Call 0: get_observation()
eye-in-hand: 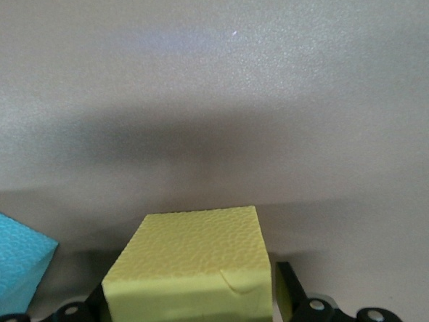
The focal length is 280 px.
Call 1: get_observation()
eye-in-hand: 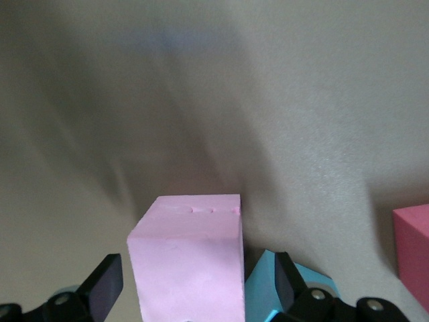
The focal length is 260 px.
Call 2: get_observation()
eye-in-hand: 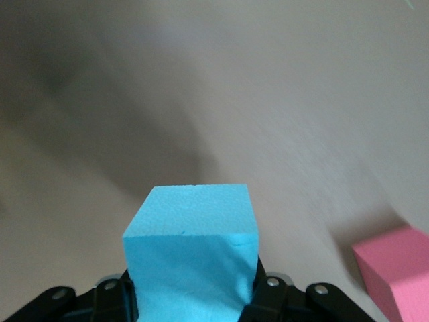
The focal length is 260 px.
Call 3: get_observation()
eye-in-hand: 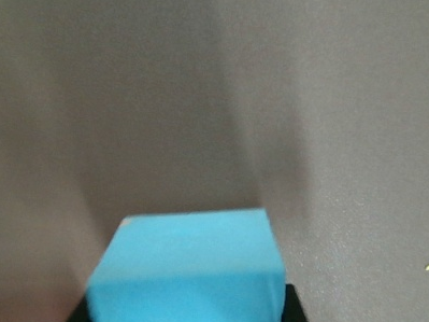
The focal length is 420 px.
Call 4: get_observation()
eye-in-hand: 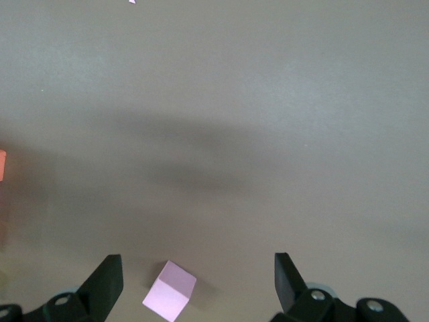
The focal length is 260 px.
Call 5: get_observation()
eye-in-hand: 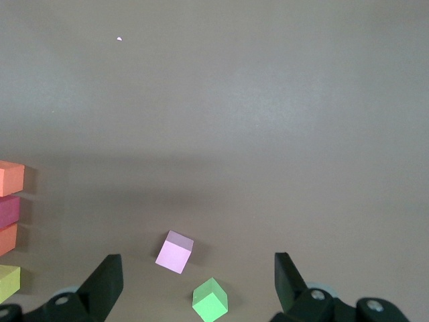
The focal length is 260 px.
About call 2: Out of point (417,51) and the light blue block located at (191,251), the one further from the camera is point (417,51).
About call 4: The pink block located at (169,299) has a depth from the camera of 43 cm.
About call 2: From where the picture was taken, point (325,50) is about 21 cm away.
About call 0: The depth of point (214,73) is 14 cm.
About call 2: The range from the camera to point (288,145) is 23 cm.
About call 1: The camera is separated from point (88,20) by 17 cm.
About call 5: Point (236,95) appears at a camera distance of 58 cm.
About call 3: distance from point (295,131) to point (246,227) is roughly 5 cm
